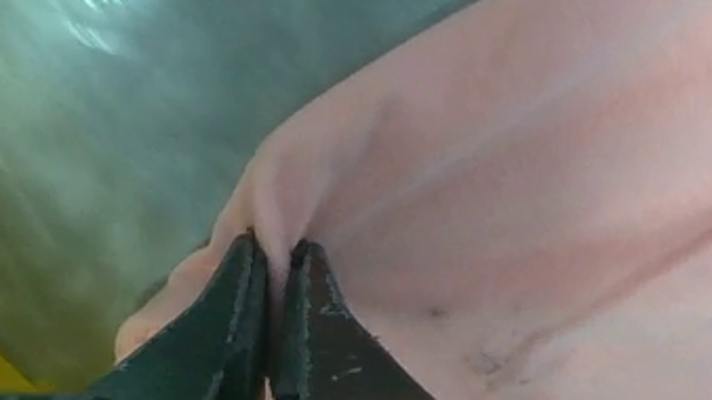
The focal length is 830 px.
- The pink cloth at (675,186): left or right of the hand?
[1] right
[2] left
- [1]
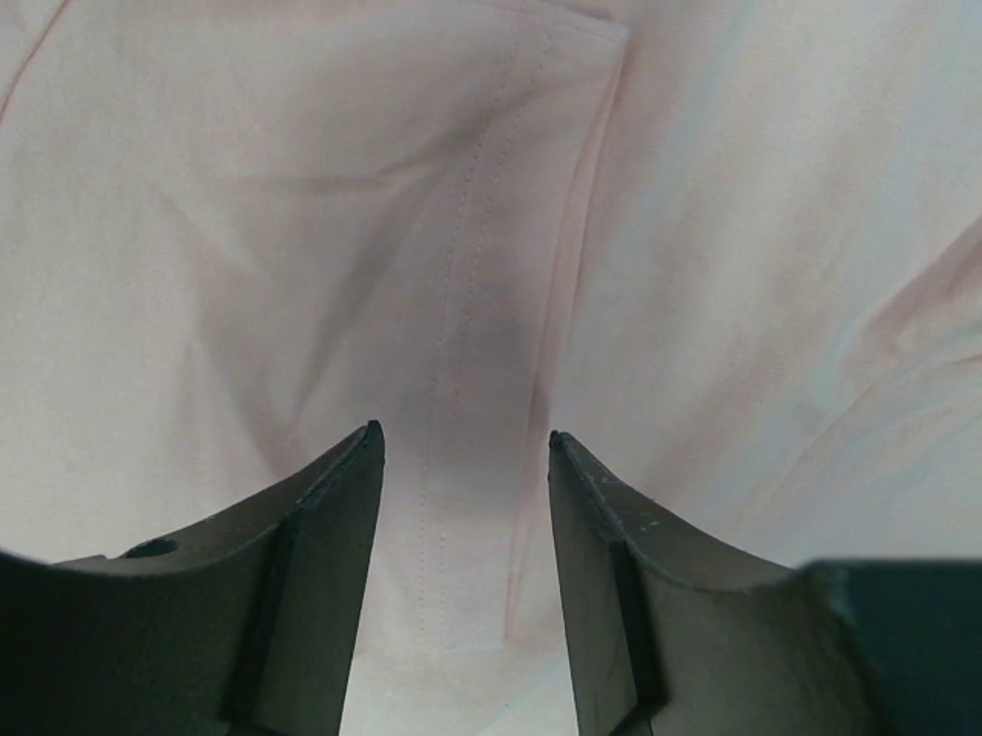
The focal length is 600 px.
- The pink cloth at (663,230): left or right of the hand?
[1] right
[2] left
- [1]
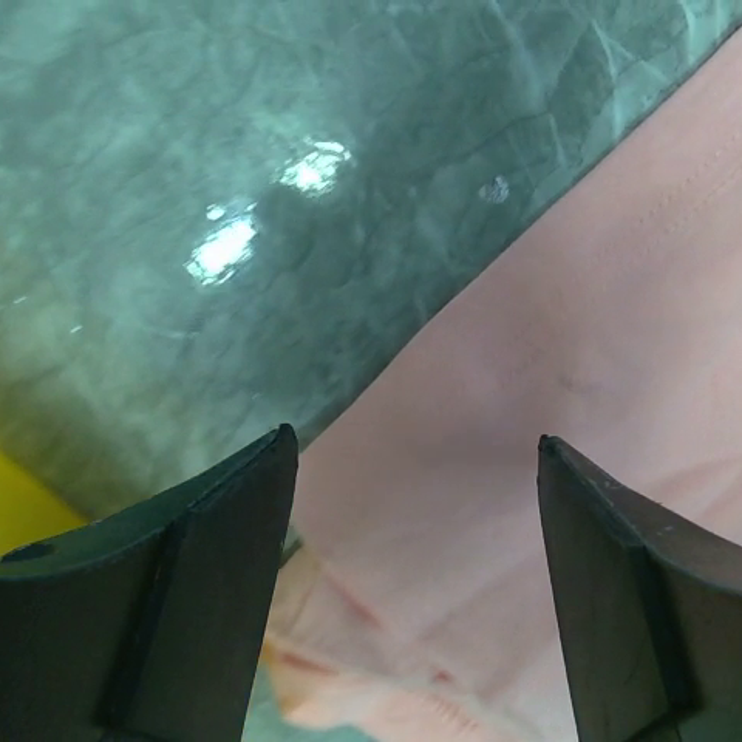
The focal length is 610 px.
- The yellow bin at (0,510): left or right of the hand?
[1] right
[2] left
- [2]
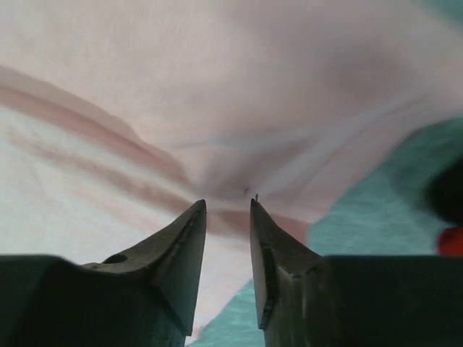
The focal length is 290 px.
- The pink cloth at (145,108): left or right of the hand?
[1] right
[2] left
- [2]
